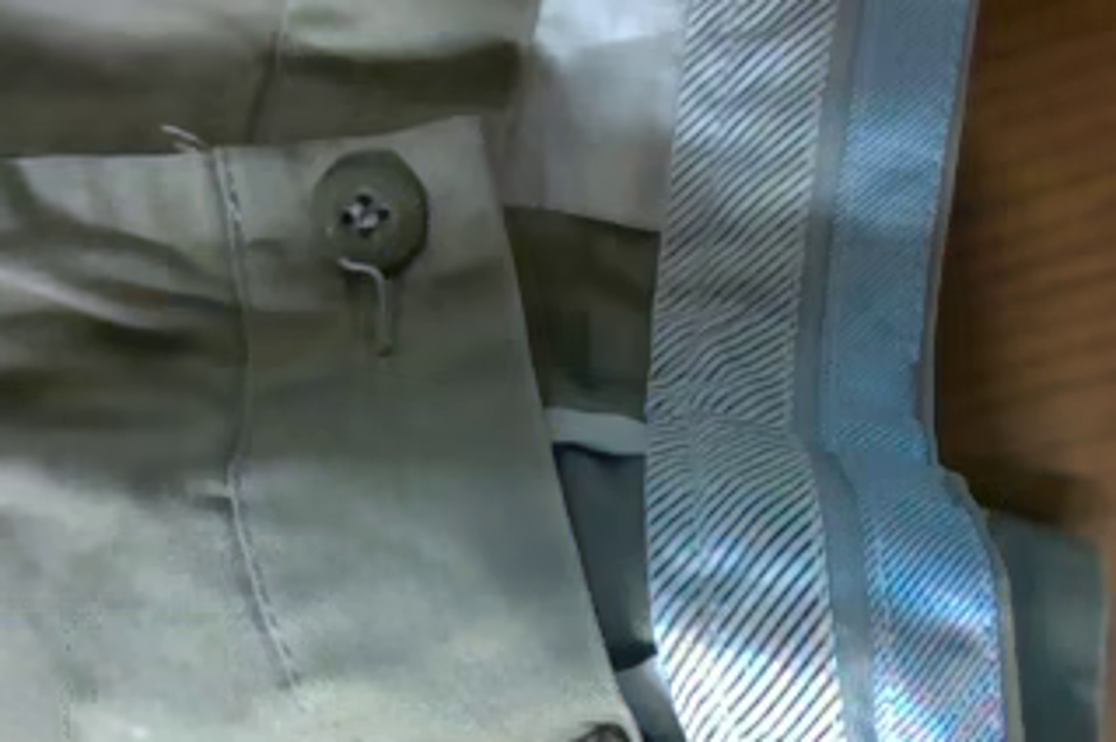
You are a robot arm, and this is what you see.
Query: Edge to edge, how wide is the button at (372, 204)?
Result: 17 mm.
